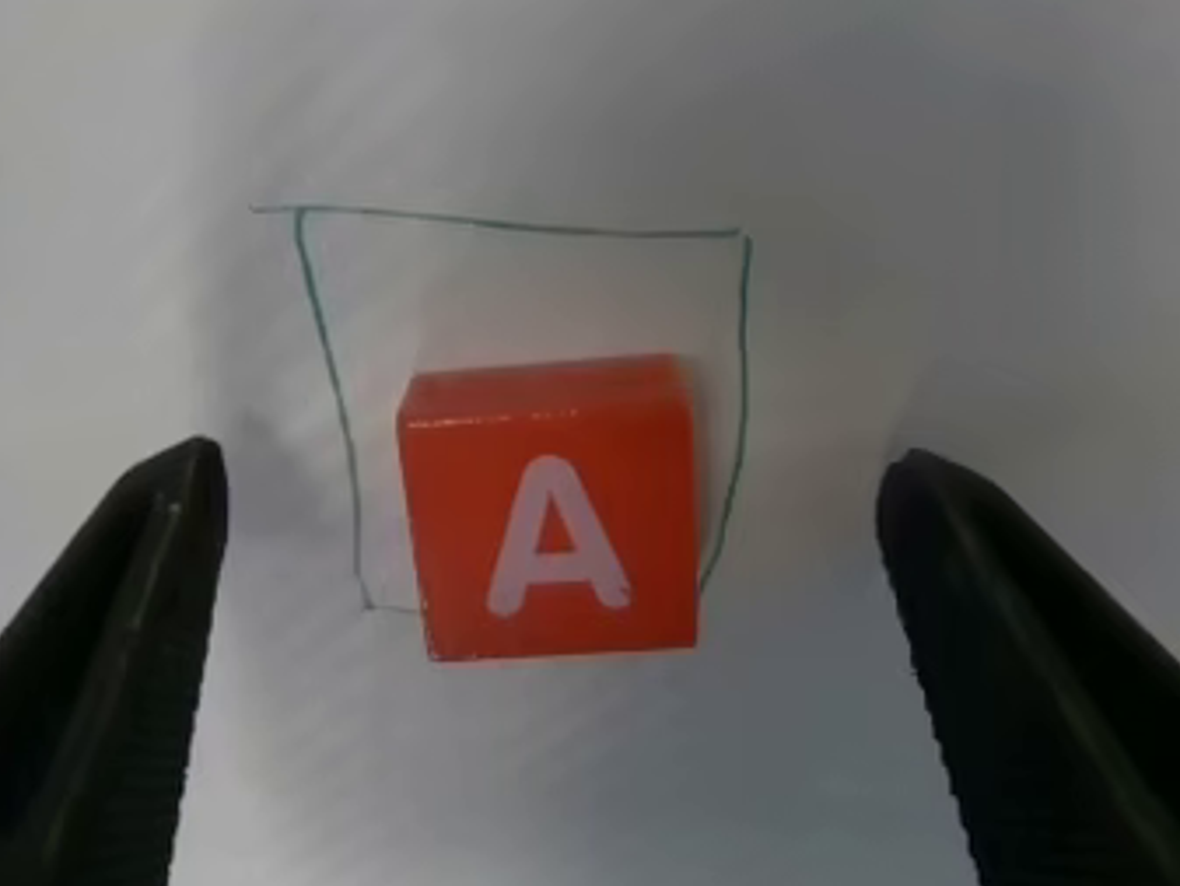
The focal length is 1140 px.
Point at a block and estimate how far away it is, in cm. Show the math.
Position in the image: (540, 446)
Edge pixels: (542, 366), (559, 653)
Size in pixels = √((559 - 542)² + (653 - 366)²) = 288 px
True size ≈ 3.1 cm
Distance = focal length × true size / size in pixels = 1140 × 3.1 / 288 = 12.3 cm
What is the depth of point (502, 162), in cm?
11.9
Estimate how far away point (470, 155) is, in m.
0.12
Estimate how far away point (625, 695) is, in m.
0.14
